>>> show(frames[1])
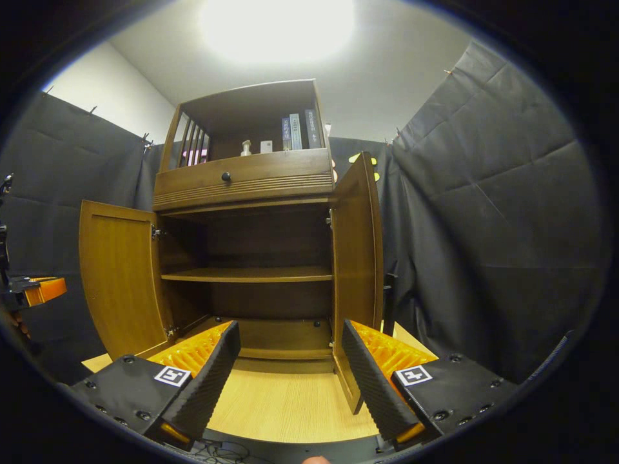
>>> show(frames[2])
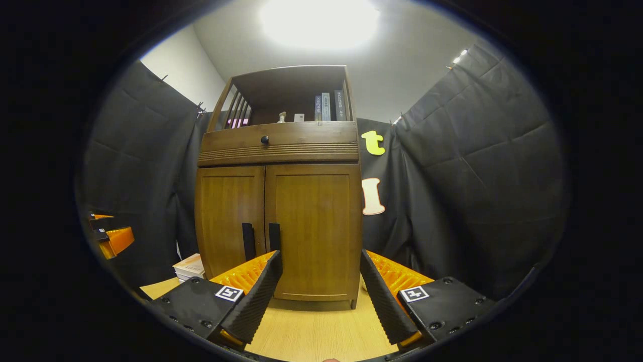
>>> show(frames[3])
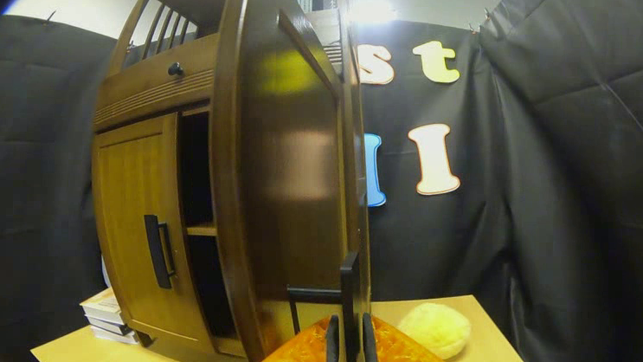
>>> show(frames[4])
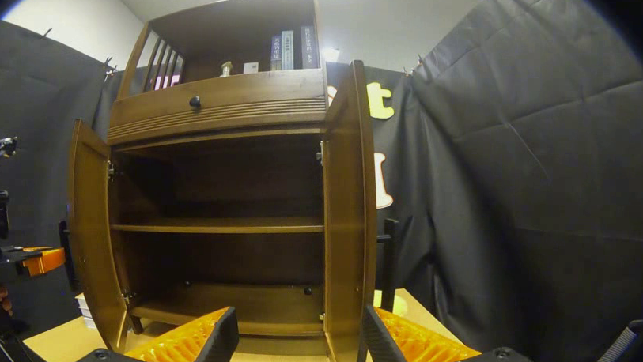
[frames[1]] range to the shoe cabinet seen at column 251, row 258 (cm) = 83
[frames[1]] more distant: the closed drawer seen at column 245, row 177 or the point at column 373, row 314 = closed drawer seen at column 245, row 177
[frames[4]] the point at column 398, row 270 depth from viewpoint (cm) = 122
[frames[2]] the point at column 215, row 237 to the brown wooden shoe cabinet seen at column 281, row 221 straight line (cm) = 25
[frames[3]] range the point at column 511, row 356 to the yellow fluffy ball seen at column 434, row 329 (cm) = 21
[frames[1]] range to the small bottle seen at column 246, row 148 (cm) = 77
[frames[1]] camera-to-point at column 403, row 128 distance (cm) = 115
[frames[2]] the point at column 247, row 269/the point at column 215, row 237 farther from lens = point at column 215, row 237
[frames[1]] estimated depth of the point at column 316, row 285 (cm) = 86
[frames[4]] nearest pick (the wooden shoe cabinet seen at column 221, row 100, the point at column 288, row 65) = wooden shoe cabinet seen at column 221, row 100
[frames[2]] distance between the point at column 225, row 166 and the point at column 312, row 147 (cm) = 29
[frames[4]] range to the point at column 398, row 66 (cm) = 155
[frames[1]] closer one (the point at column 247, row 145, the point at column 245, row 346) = point at column 245, row 346
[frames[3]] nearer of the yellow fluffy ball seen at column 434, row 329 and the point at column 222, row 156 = point at column 222, row 156
